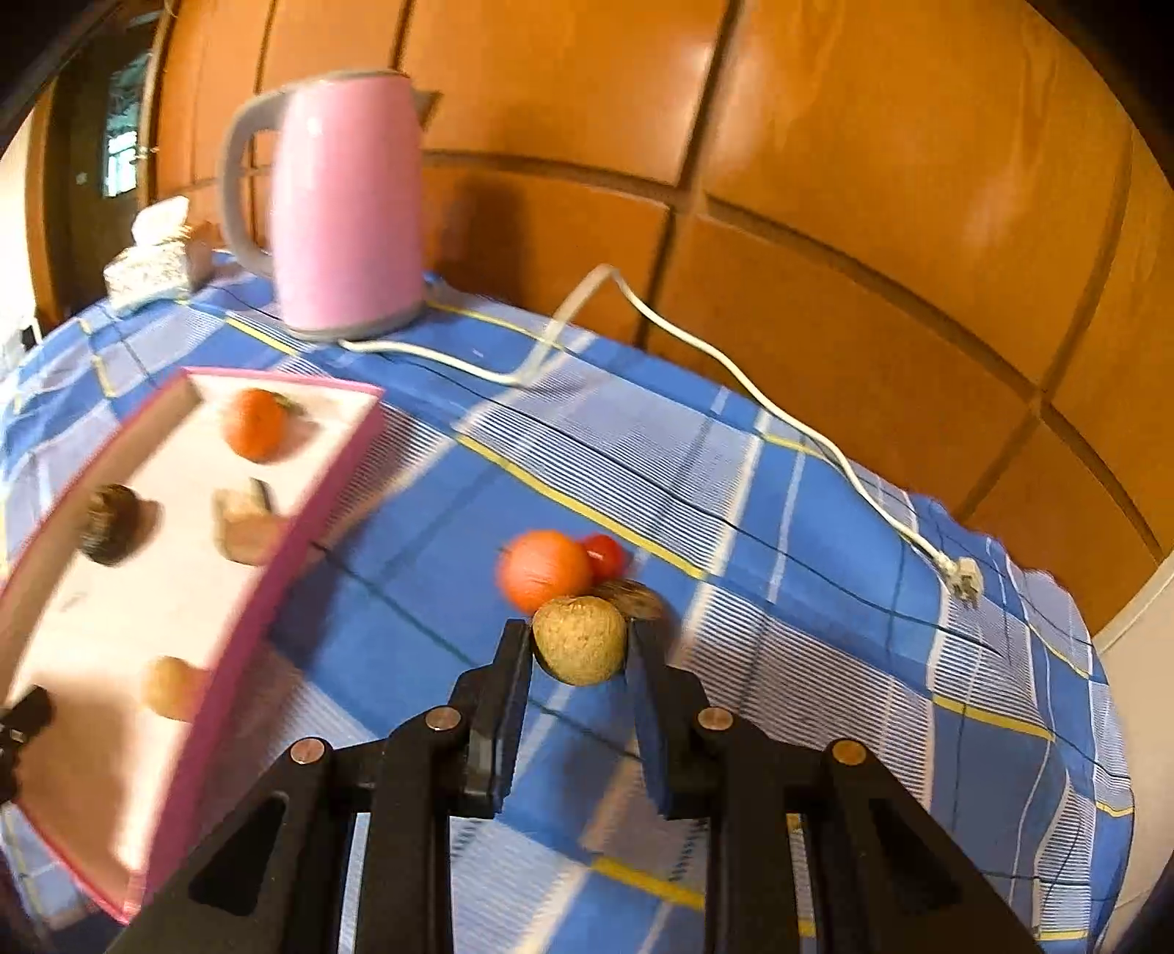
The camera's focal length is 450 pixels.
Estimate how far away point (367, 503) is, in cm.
22.1
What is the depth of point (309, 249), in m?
0.267
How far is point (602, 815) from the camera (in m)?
0.144
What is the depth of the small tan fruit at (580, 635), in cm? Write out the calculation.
Physical size ≈ 2.5 cm
Opposite edges: (577, 596), (584, 686)
Size in the image = √((584 − 577)² + (686 − 596)²) = 90 px
Distance from the camera = focal length × physical size ÷ size in the image = 450 × 2.5 ÷ 90 = 12.5 cm
